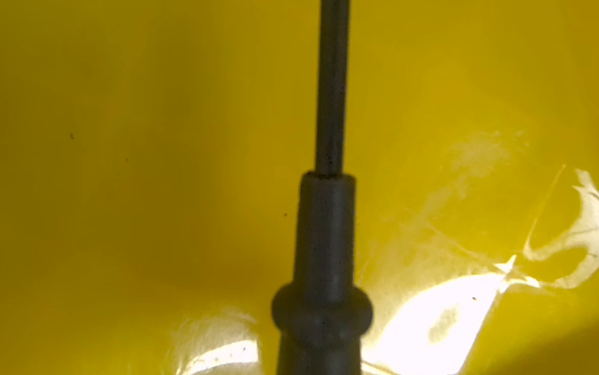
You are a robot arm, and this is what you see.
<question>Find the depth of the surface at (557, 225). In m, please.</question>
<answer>About 0.123 m.</answer>
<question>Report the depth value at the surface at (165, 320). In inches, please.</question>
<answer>About 5.0 in.</answer>
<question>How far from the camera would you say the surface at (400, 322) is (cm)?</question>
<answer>About 13.0 cm.</answer>
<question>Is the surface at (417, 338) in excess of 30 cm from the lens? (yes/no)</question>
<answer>No.</answer>
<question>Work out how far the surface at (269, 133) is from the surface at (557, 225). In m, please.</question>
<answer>About 0.073 m.</answer>
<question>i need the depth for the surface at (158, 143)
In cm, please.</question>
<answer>About 11.3 cm.</answer>
